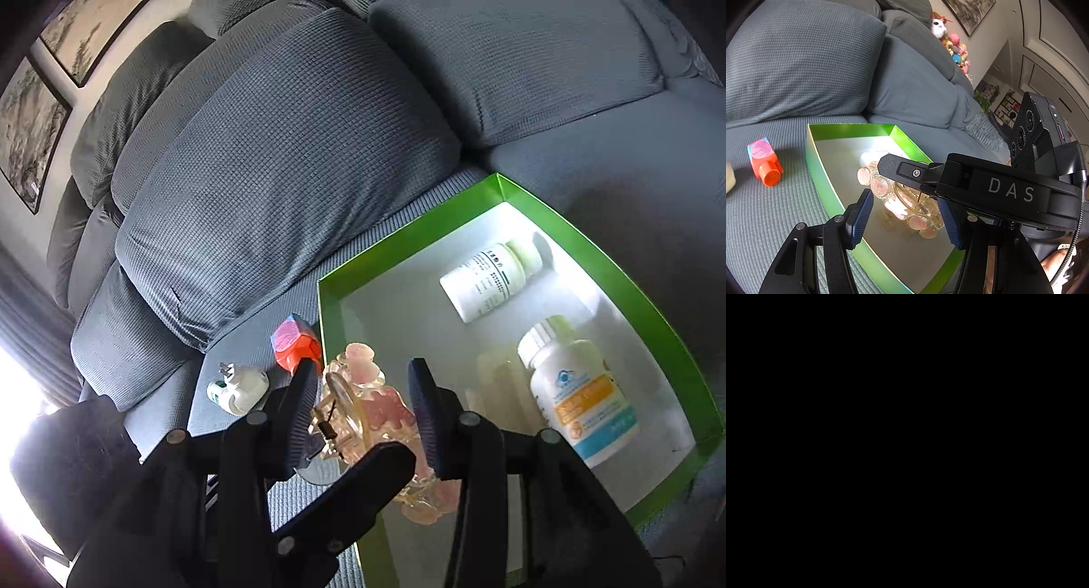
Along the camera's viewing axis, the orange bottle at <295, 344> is 11.7 inches out.
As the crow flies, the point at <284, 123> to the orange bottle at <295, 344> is 11.1 inches.
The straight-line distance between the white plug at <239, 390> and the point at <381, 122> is 15.4 inches.
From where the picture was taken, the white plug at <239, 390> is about 12.3 inches away.
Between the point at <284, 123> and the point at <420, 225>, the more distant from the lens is the point at <284, 123>.
